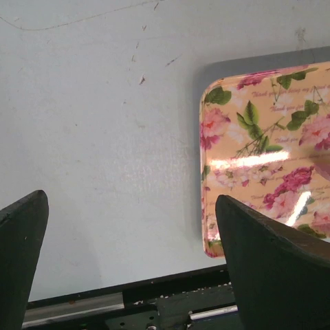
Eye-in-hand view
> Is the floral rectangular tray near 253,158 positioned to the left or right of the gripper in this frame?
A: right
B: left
A
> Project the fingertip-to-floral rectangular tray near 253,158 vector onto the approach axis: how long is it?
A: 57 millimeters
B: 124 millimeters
B
